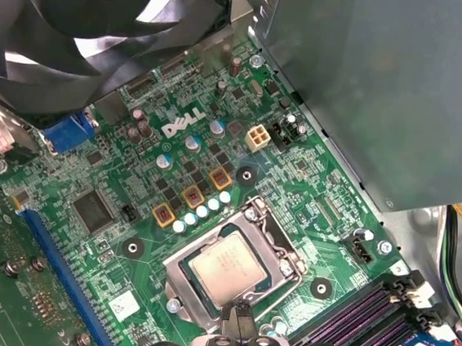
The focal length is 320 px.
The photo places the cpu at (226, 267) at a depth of 17.3 centimetres.
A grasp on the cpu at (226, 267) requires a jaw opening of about 3.2 centimetres.
